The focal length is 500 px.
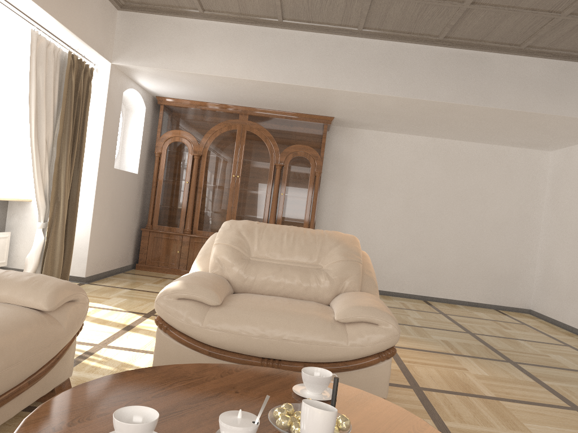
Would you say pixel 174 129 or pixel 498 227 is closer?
pixel 174 129

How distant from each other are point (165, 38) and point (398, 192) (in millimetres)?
3737

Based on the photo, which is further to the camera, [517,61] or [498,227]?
[498,227]

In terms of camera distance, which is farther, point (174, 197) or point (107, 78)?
point (174, 197)

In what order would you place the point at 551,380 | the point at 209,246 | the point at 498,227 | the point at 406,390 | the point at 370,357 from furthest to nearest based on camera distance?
the point at 498,227 → the point at 551,380 → the point at 209,246 → the point at 406,390 → the point at 370,357

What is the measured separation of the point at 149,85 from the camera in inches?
237

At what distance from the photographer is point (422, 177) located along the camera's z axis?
7.08 meters

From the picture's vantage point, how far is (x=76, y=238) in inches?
205

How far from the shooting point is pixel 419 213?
7079 millimetres

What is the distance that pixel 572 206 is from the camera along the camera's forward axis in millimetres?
6290

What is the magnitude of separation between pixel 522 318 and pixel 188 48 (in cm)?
526

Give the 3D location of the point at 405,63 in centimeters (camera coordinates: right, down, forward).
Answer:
(119, -155, 509)

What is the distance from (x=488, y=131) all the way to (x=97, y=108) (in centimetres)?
456

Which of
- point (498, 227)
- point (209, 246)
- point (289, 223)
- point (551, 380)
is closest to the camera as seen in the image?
point (209, 246)

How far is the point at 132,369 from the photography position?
2820mm

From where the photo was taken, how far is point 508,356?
4263 mm

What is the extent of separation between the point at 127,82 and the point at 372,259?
396 centimetres

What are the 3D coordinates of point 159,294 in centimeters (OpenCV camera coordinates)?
(-68, 41, 263)

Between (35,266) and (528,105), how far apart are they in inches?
196

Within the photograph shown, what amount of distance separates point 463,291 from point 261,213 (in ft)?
10.1

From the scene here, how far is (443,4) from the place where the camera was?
4.20 m

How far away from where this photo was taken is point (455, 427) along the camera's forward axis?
256 centimetres

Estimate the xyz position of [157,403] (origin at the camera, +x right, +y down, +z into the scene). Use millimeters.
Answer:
(-376, 535, 1427)
